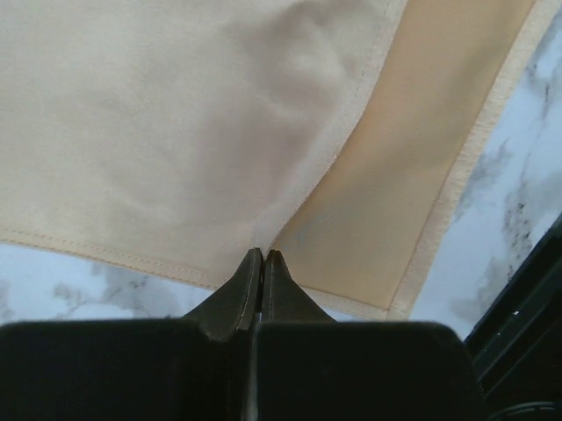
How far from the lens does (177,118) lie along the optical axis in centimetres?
14.4

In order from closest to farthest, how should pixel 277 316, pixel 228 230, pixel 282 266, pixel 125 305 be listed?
pixel 277 316
pixel 282 266
pixel 228 230
pixel 125 305

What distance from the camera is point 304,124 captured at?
5.57 inches

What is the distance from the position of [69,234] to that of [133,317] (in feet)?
0.187

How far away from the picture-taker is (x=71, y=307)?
0.635 feet

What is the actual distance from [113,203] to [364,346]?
159mm

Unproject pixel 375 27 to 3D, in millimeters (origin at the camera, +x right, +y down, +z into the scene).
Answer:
(34, -69, 125)

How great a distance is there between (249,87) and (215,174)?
41mm

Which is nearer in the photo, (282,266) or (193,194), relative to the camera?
(282,266)

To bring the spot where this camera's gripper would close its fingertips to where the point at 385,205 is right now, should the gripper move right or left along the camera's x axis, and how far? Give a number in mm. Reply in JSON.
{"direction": "right", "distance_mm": 52}

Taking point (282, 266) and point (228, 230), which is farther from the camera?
point (228, 230)

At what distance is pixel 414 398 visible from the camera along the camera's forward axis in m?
0.029

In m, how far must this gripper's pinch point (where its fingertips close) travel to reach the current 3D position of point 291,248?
0.020

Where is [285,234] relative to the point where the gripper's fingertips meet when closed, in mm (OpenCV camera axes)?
(8, -9, 14)

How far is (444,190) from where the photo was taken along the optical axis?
0.148 meters

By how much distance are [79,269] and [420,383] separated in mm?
195

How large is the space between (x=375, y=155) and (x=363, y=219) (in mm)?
30

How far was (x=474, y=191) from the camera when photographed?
14.7cm

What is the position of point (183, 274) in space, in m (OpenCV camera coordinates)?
(-0.051, 0.031, 0.176)

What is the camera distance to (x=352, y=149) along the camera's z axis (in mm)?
144

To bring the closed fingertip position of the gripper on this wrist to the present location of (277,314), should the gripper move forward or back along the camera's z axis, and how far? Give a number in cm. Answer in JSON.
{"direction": "back", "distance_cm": 7.0}

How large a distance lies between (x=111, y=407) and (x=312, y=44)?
0.427ft

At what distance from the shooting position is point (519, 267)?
0.161 metres

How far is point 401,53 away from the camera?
12.8 centimetres

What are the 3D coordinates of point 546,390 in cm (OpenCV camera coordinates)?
(14.2, 9.5, 18.4)

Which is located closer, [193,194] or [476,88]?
[476,88]

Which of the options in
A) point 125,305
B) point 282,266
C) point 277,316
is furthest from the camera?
point 125,305
